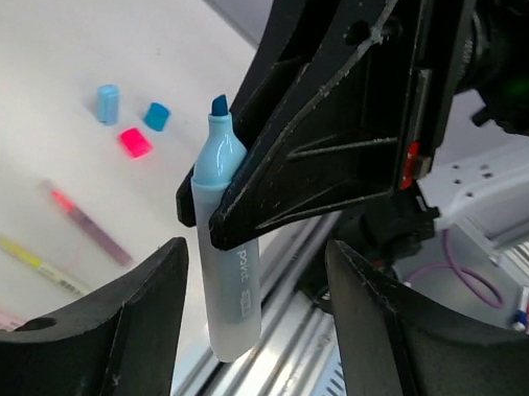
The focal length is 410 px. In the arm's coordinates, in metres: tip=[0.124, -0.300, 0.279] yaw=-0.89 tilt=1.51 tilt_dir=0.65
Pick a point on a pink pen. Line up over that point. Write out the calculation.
Pink pen: pixel (5, 321)
Spot straight below the gripper: (259, 253)
Gap right in the image: about -0.088 m
Gap up in the image: about 0.037 m (measured in the arm's xy plane; from this camera angle, the point appears below the landing spot)
Image right, in the arm's axes = (cos(yaw), sin(yaw)) = (cos(-0.89), sin(-0.89)) = (0.629, -0.777)
Image up, in the arm's axes = (-sin(yaw), cos(yaw)) = (0.777, 0.629)
Move = gap right * image right + gap up * image up = -0.088 * (0.629, -0.777) + 0.037 * (0.777, 0.629) = (-0.027, 0.092) m
New position = tip + move = (0.124, -0.300) + (-0.027, 0.092) = (0.097, -0.208) m
Length of the move = sqrt((-0.027)^2 + 0.092^2) = 0.096 m
Already lined up (within 0.02 m)? 0.096 >= 0.02, so no
